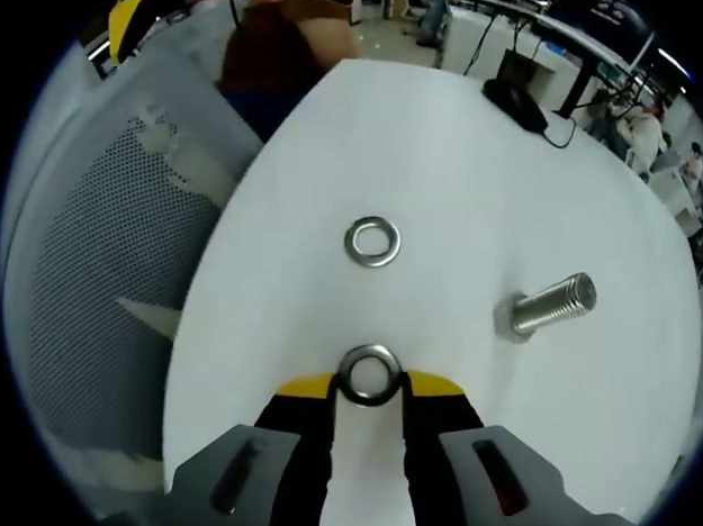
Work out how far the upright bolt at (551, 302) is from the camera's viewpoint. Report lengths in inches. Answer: 3.2 inches
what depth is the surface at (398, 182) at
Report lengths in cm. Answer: 17.3 centimeters
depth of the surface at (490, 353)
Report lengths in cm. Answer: 12.0 centimeters
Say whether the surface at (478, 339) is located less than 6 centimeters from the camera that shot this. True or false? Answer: false
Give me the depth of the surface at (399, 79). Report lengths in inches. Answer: 9.8 inches
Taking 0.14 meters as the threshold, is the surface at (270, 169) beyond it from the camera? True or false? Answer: true
